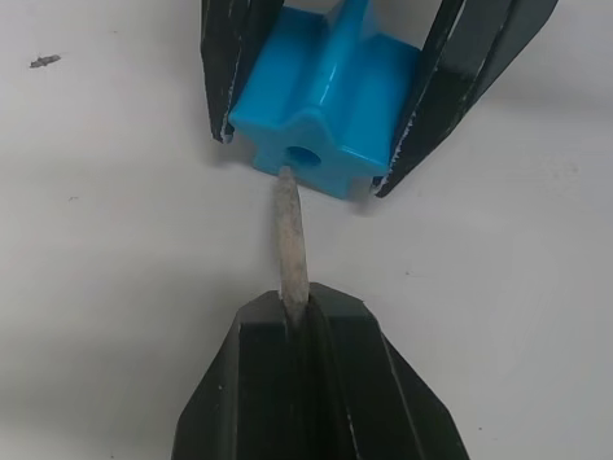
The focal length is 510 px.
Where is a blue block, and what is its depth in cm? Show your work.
Location: (333, 104)
Edges: (255, 61), (401, 112)
Size in pixels = √((401 − 255)² + (112 − 61)²) = 155 px
Actual size ≈ 3.1 cm
Distance from the camera = focal length × actual size ÷ size in pixels = 510 × 3.1 ÷ 155 = 10.2 cm
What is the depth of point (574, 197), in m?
0.116
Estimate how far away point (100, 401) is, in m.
0.105
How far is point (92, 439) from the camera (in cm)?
10.4
